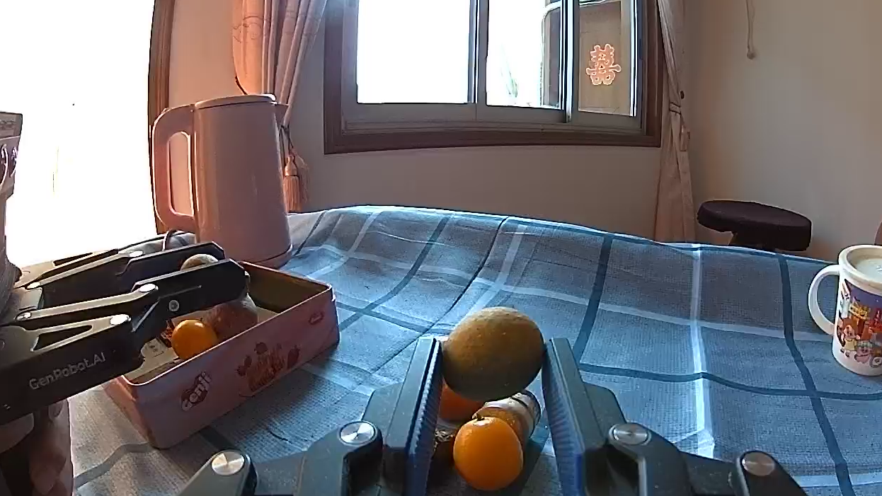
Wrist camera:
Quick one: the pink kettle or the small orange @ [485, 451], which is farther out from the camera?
pink kettle
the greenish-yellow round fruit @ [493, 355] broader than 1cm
Yes
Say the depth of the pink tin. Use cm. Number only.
20.0
